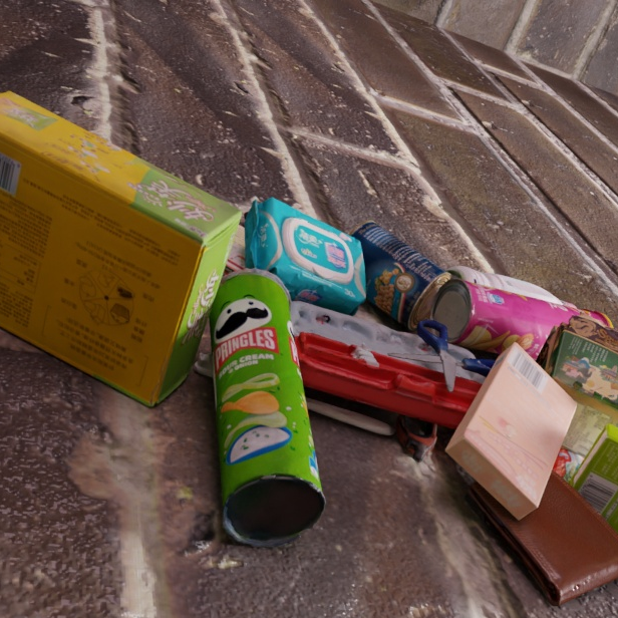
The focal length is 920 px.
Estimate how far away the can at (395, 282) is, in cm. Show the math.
Edge pixels: (352, 232), (436, 292)
True span across the view ≈ 11.2 cm
Apparent span = sqrt((436 - 352)^2 + (292 - 232)^2) = 103 px
Distance = focal length * true span / apparent span = 920 * 11.2 / 103 = 100.0 cm
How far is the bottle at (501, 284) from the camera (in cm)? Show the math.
Edge pixels: (454, 275), (570, 303)
True span across the view ≈ 14.0 cm
Apparent span = sqrt((570 - 454)^2 + (303 - 275)^2) = 119 px
Distance = focal length * true span / apparent span = 920 * 14.0 / 119 = 108.2 cm
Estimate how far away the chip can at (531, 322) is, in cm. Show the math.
Edge pixels: (440, 288), (610, 327)
True span across the view ≈ 18.9 cm
Apparent span = sqrt((610 - 440)^2 + (327 - 288)^2) = 174 px
Distance = focal length * true span / apparent span = 920 * 18.9 / 174 = 99.9 cm
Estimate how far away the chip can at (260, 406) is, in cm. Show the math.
Edge pixels: (257, 269), (276, 545)
True span across the view ≈ 20.9 cm
Apparent span = sqrt((276 - 257)^2 + (545 - 269)^2) = 277 px
Distance = focal length * true span / apparent span = 920 * 20.9 / 277 = 69.4 cm
